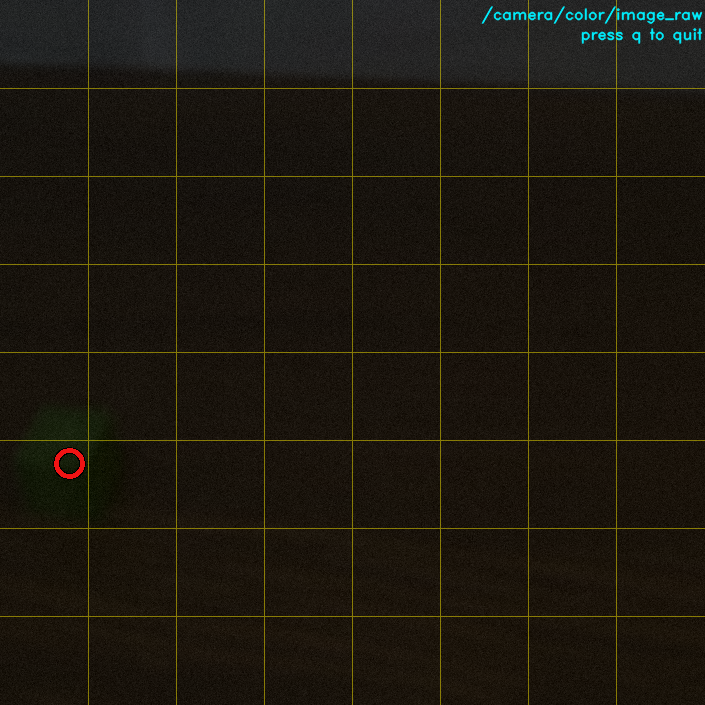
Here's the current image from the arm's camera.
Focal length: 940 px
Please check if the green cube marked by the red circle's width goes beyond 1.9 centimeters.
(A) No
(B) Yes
(B) Yes
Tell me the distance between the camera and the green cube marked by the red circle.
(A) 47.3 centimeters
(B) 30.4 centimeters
(B) 30.4 centimeters
